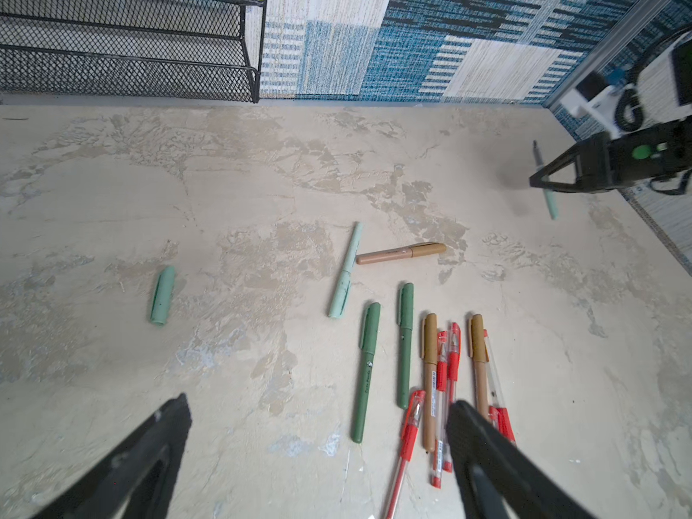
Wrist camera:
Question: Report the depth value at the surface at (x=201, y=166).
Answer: Roughly 14.7 inches.

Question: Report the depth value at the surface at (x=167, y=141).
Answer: Roughly 14.8 inches.

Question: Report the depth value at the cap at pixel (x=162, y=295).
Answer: Roughly 11.0 inches.

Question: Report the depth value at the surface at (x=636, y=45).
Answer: Roughly 26.2 inches.

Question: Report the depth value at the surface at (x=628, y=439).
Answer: Roughly 15.8 inches.

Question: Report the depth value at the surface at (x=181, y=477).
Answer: Roughly 9.3 inches.

